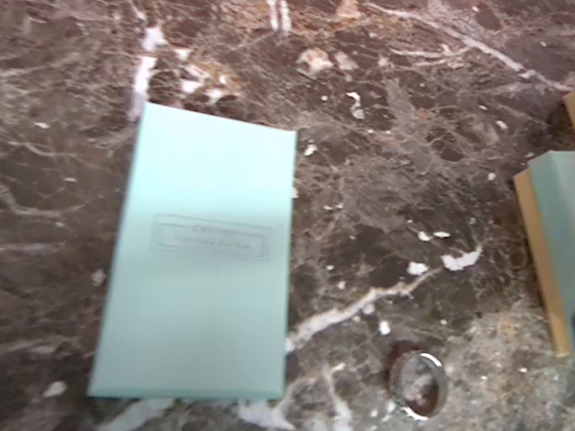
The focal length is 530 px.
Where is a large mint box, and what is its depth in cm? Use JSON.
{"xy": [195, 303], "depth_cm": 15.1}
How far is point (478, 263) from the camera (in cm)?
22.9
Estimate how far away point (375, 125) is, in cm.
23.4
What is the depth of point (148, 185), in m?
0.158
